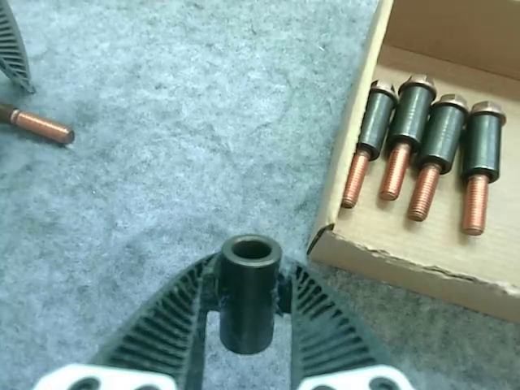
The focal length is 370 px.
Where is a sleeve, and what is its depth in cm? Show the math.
Position in the image: (248, 292)
Opposite edges: (239, 354), (252, 235)
Apparent size = sqrt((252 - 239)^2 + (354 - 235)^2) = 120 px
Real size ≈ 3.9 cm
Depth = focal length * real size / apparent size = 370 * 3.9 / 120 = 12.0 cm
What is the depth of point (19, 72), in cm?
19.8
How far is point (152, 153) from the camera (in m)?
0.197
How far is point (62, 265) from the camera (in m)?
0.172
